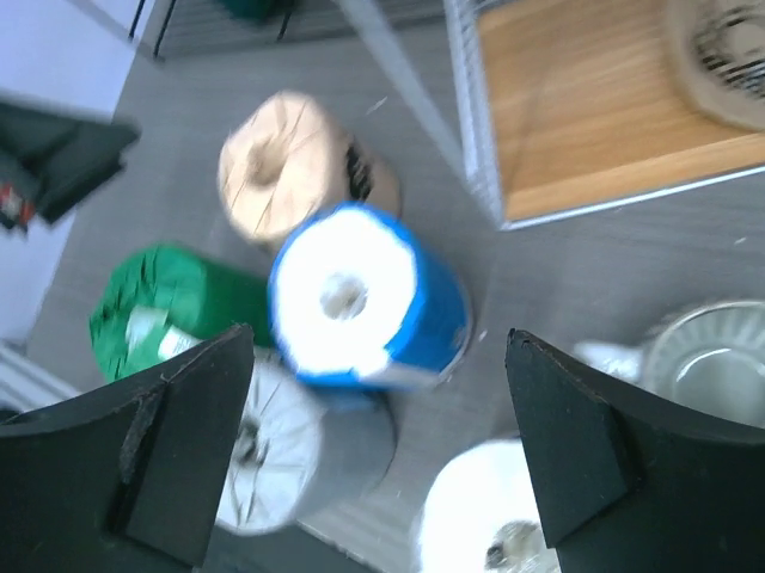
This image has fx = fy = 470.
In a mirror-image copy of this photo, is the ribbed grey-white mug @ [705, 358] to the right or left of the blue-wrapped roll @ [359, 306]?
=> left
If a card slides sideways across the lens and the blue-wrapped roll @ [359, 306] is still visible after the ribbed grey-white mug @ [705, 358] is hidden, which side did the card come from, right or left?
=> right
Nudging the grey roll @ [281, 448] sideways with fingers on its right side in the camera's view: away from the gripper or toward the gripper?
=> away from the gripper
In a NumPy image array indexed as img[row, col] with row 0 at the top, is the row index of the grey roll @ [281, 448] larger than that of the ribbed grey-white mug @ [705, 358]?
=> yes
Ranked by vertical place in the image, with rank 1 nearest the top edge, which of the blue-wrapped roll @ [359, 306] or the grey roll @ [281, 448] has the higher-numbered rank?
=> the grey roll
